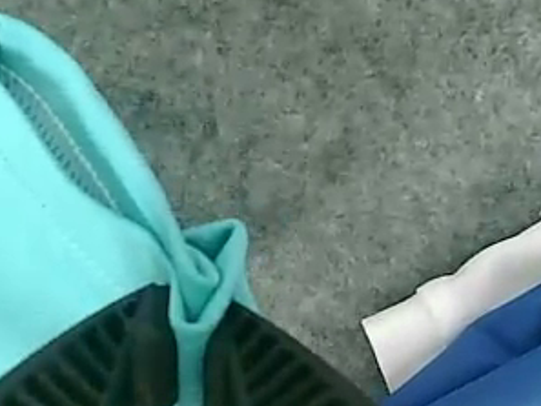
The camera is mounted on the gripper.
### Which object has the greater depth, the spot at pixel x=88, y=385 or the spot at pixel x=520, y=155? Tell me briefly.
The more distant is the spot at pixel x=520, y=155.

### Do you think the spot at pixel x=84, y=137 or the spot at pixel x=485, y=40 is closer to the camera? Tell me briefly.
The spot at pixel x=84, y=137 is closest.

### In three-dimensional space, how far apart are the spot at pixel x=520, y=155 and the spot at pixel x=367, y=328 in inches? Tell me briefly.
I get 2.6 inches.

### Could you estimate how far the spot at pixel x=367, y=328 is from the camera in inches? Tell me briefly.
That's 9.4 inches.

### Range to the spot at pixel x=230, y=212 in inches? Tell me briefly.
9.3 inches from the camera.

